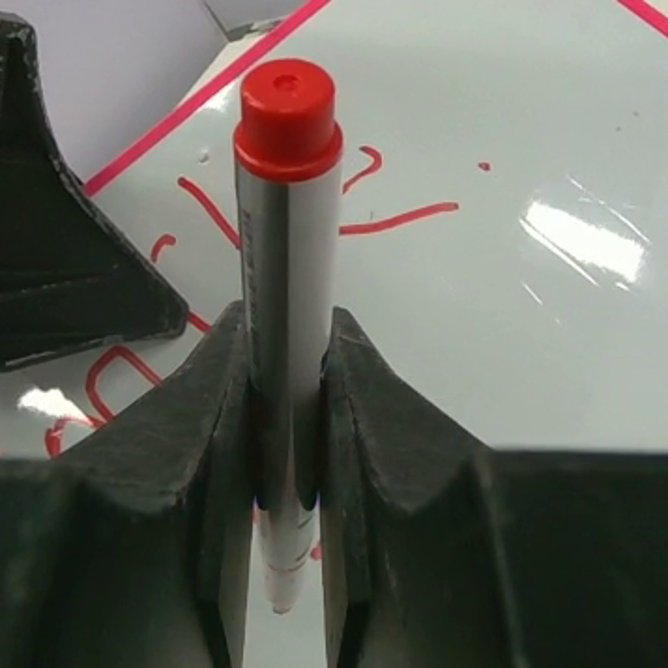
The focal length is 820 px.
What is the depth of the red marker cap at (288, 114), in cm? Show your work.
Real size ≈ 1.2 cm
Edges: (288, 58), (288, 180)
Size in the image = 180 - 58 = 122 px
Distance = focal length · real size / size in the image = 820 · 1.2 / 122 = 8.1 cm
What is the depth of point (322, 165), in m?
0.084
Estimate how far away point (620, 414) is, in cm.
24.2
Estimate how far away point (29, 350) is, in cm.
25.2
